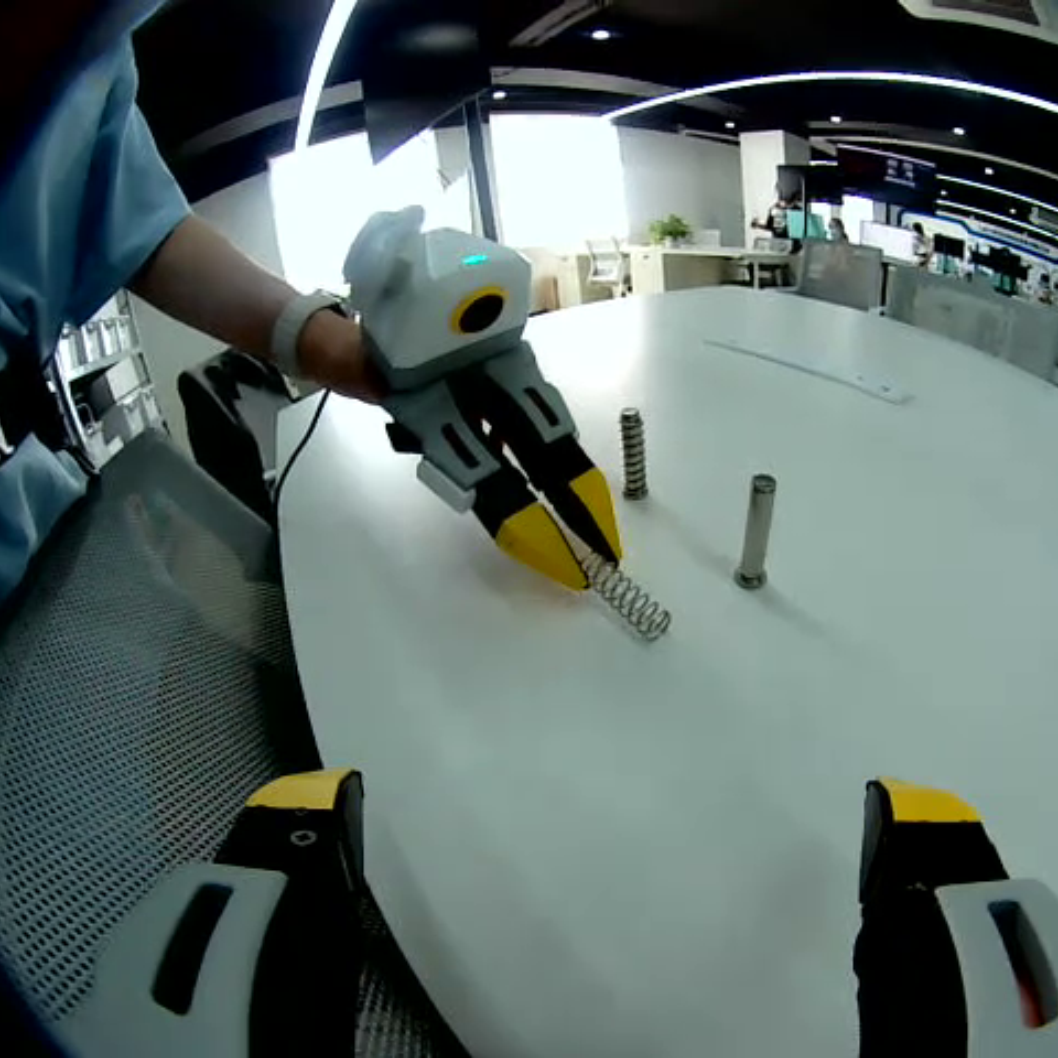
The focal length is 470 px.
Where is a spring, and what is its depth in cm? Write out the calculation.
Location: (611, 585)
Edges: (587, 556), (662, 631)
Apparent size = √((662 - 587)² + (631 - 556)²) = 106 px
Actual size ≈ 5.3 cm
Depth = focal length · actual size / apparent size = 470 · 5.3 / 106 = 23.5 cm
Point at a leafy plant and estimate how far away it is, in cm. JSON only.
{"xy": [671, 225], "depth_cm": 354.3}
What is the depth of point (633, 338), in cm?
64.3
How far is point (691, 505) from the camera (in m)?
0.293
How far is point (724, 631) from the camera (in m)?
0.213
